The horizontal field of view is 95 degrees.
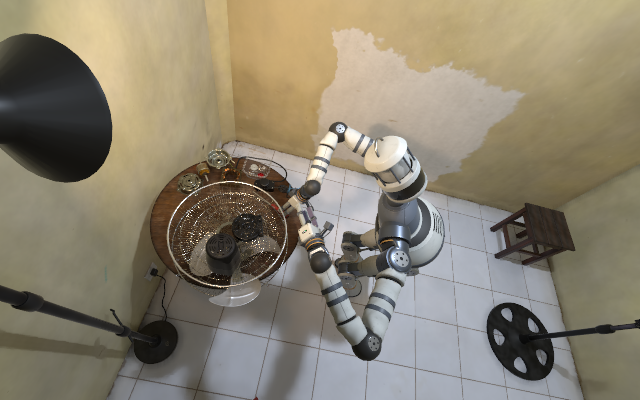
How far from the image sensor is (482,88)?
1633mm

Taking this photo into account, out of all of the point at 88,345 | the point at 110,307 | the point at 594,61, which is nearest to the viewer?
the point at 88,345

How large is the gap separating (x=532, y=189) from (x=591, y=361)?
1188 mm

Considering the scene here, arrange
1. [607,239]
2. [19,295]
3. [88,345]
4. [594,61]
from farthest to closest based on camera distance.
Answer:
1. [607,239]
2. [594,61]
3. [88,345]
4. [19,295]

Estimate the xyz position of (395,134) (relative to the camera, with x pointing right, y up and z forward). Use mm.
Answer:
(521, 452, 2022)

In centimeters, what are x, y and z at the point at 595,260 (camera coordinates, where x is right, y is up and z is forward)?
(189.4, -41.6, 201.3)

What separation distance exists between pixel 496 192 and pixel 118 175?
252.1cm

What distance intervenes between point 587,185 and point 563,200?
0.700 ft

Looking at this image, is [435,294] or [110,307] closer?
[110,307]

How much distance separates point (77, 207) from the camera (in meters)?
0.913

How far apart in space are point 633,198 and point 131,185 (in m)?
2.859

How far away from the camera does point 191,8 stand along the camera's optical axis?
4.272ft

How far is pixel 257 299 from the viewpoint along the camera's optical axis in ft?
5.846

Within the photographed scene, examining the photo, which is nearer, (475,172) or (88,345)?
(88,345)

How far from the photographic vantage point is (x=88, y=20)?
0.782 m

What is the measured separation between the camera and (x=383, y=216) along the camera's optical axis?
109.7 centimetres

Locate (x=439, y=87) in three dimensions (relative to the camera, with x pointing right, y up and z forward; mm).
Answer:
(682, 642, 1671)

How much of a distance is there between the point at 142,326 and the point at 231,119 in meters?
1.424

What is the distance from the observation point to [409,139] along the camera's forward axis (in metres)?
2.040

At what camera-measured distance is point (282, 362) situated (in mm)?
1643

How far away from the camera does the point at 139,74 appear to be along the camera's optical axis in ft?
3.456

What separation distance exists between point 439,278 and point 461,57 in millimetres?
1430

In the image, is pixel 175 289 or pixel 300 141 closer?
pixel 175 289
